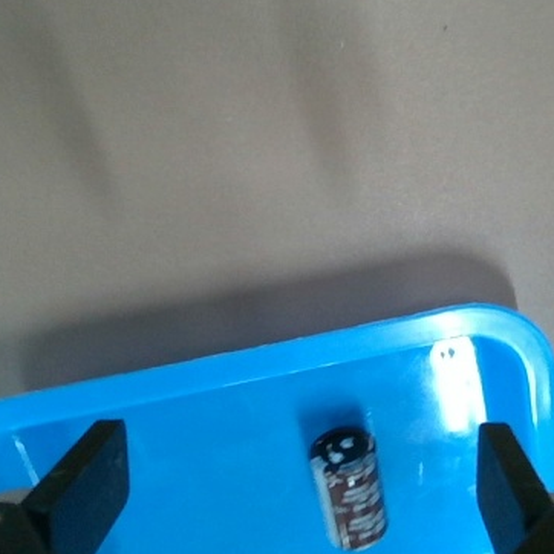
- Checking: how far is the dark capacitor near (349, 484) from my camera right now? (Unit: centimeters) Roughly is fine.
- Approximately 25cm
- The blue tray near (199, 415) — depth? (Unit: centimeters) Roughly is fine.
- Approximately 27cm
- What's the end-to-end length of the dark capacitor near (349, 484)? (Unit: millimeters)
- Approximately 54mm
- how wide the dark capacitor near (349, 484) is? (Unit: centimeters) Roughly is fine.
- Approximately 3cm
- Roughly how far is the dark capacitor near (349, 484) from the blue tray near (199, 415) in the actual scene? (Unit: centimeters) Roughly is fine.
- Approximately 7cm
